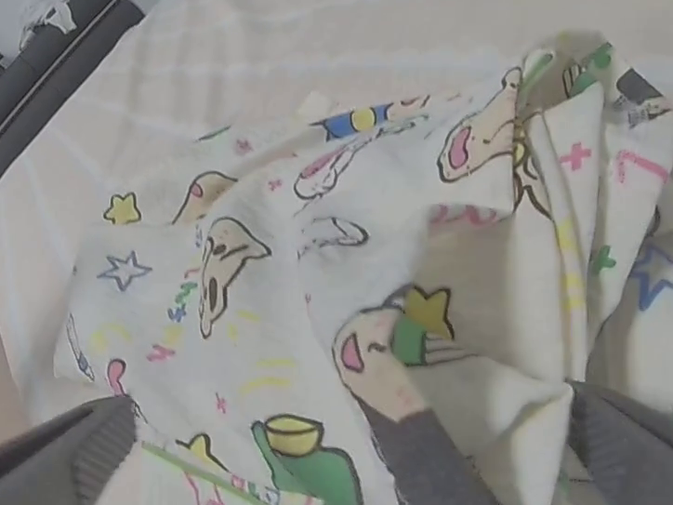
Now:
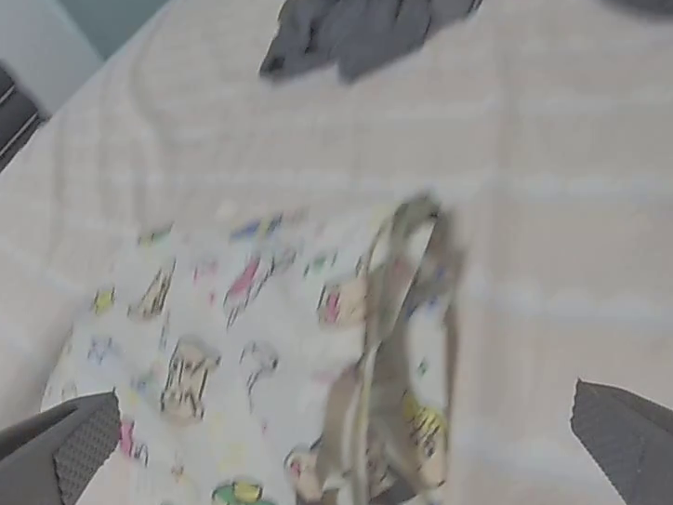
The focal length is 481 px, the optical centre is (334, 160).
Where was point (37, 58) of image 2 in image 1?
out of view
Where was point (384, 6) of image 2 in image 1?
out of view
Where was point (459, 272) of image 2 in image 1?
out of view
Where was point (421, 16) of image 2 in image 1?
out of view
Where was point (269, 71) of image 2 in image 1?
out of view
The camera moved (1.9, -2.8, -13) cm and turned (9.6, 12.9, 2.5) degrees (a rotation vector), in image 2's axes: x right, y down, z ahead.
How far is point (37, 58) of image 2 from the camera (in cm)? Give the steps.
Match in image 1: out of view, so can't triangulate
Estimated depth ≈ 233.1 cm
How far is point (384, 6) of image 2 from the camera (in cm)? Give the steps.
Match in image 1: out of view, so can't triangulate
Estimated depth ≈ 45.9 cm
